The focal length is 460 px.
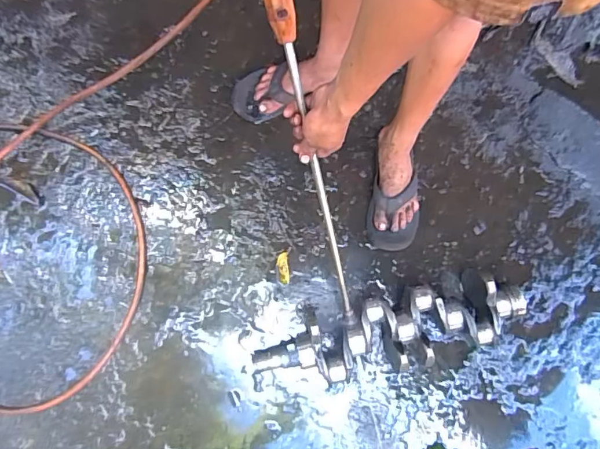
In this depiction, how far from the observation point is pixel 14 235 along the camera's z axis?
1.03 meters

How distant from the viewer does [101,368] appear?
98.9 centimetres

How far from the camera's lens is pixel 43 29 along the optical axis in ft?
3.67

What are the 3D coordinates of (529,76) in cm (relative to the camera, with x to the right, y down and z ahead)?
(57.1, -37.0, 115.1)

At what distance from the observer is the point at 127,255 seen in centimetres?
103.0

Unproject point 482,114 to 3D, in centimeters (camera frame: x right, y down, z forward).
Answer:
(44.2, -26.8, 112.1)

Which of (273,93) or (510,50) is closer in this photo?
(273,93)

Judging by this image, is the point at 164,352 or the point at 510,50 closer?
the point at 164,352

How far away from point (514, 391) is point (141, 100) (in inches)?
42.18

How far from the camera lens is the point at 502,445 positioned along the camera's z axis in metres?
0.98

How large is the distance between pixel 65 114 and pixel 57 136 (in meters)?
0.06

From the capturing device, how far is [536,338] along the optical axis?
3.379ft

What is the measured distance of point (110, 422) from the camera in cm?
97.8

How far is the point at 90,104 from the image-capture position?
3.562 feet

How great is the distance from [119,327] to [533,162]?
1032 millimetres

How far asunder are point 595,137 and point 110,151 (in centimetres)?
115.9

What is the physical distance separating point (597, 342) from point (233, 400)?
0.82 metres

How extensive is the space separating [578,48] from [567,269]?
1.846 feet

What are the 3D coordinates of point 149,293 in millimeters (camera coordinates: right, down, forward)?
(-333, 153, 1018)

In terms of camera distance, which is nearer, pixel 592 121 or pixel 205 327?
pixel 205 327

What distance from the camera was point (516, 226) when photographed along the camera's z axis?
3.544ft
